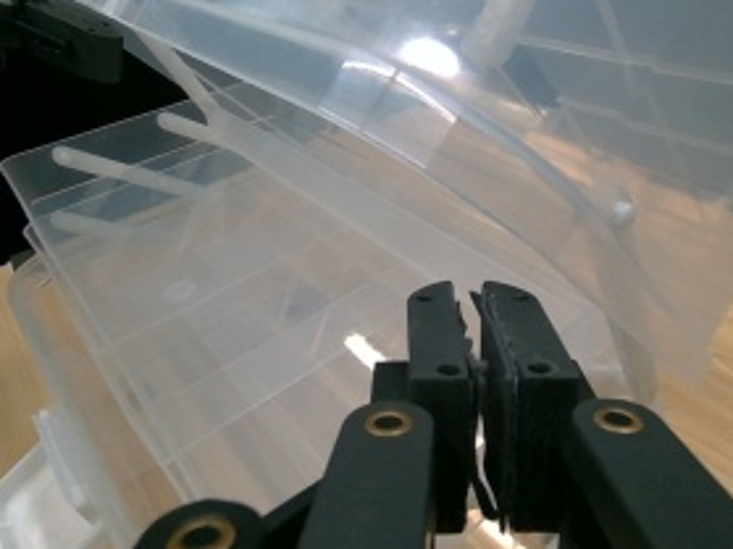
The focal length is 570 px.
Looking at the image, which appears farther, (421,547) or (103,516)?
(103,516)

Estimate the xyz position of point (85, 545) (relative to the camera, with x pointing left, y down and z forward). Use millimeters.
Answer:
(105, 102, 222)

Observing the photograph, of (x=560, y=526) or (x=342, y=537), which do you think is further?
(x=560, y=526)

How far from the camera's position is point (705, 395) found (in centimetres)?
33.1

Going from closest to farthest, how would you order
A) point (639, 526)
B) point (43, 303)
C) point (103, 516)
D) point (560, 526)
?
point (639, 526)
point (560, 526)
point (103, 516)
point (43, 303)

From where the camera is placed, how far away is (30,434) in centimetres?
38.6

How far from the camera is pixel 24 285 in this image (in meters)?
0.34

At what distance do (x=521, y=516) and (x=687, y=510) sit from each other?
0.092ft

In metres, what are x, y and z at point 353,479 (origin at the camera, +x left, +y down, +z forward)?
(0.001, 0.020, 0.056)

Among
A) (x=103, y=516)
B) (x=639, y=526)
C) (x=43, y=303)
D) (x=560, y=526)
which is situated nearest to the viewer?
(x=639, y=526)

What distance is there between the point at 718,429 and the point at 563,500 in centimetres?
30.6

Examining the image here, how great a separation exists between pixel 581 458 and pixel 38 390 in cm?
44.1

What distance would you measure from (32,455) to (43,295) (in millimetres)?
118

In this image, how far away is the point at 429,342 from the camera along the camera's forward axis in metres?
0.08

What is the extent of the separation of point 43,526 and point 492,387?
0.790 feet

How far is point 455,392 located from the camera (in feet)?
0.25

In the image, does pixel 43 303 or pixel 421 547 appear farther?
pixel 43 303

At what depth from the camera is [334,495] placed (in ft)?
0.18

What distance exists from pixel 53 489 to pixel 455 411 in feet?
0.80

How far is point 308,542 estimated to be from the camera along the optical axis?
1.94 inches

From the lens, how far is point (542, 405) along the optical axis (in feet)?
0.24

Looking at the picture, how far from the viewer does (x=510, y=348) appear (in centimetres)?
8.2

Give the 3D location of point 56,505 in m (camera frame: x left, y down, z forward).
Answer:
(0.130, 0.098, 0.250)
